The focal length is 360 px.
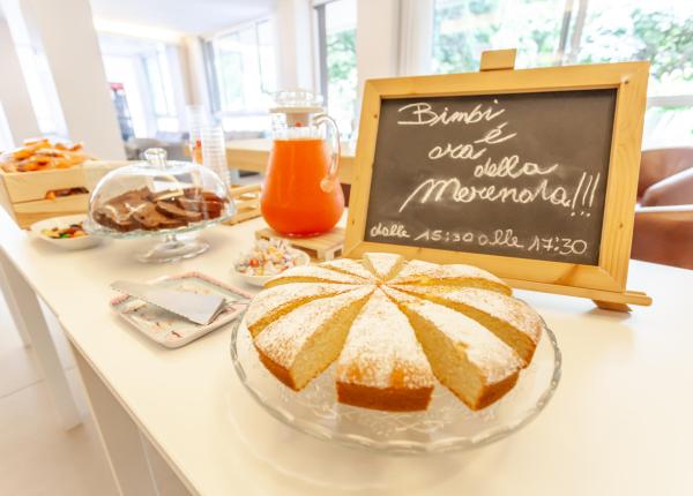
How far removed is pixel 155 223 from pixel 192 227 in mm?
65

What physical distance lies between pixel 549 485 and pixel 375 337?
167mm

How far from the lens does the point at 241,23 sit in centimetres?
565

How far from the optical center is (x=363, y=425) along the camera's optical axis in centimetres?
29

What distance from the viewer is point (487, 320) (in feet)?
1.08

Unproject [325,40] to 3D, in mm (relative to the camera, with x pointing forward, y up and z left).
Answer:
(4551, 2608, 269)

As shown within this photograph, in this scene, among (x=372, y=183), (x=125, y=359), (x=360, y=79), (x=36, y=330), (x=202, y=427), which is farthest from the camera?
(x=360, y=79)

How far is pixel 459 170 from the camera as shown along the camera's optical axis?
1.78 feet

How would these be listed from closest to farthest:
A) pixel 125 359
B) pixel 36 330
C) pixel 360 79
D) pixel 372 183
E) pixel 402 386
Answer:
pixel 402 386 → pixel 125 359 → pixel 372 183 → pixel 36 330 → pixel 360 79

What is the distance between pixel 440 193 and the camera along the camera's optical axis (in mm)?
553

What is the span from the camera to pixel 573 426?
1.05ft

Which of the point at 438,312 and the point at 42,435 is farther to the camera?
the point at 42,435

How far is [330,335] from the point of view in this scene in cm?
32

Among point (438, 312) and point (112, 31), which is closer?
point (438, 312)

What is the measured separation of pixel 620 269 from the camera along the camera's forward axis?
1.50 ft

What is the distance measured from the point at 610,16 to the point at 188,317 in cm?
341

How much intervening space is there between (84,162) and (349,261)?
95 centimetres

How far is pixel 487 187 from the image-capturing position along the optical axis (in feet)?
1.72

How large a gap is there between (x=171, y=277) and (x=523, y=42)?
3.38 m

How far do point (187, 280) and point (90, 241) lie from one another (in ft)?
1.18

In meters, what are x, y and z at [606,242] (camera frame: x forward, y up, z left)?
(0.46, 0.01, -0.33)

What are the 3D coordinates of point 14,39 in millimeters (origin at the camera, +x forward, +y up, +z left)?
(4742, 2732, 4352)

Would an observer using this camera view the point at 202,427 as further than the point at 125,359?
No
